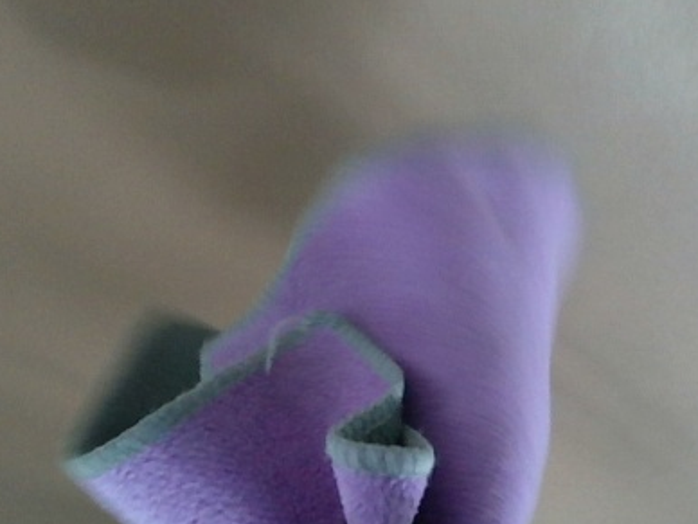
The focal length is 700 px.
Find the real distance, not the image one, between the towel at pixel (438, 346) and the spot at pixel (333, 517). Use millimetres.
58

Find the real distance, not the image one, between the spot at pixel (89, 505) and the spot at pixel (277, 366). Use millimetres.
585

Find the real distance, not the image one, between the spot at pixel (89, 433) and the spot at pixel (339, 465). Use millimetres.
92

Find the real distance, not the image one, between the spot at pixel (279, 227) and the spot at pixel (247, 523). Use millimetres.
308

Compute the depth of the spot at pixel (89, 505) in camera coordinates. Use millimetres.
696

